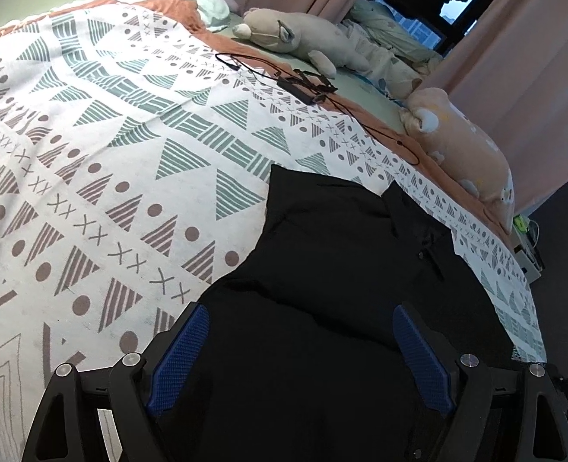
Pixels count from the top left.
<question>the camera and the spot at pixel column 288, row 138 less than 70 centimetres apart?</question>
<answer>Yes.</answer>
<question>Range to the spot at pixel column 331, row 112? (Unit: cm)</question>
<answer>57.2 centimetres.</answer>
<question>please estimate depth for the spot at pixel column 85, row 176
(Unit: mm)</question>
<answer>212 millimetres.</answer>
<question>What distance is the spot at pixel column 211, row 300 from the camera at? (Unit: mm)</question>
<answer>197 millimetres.</answer>
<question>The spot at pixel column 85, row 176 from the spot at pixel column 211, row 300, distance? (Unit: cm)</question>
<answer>18.4 centimetres.</answer>
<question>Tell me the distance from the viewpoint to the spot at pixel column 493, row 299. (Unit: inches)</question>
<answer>18.0 inches.</answer>
